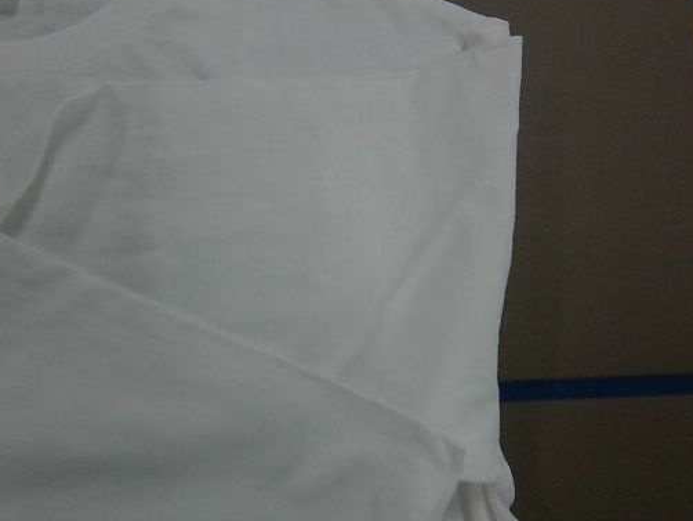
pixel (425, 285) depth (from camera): 30.2 centimetres
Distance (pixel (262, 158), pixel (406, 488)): 16.9 centimetres
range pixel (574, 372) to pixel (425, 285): 8.1 centimetres
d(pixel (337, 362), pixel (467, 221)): 9.6 centimetres
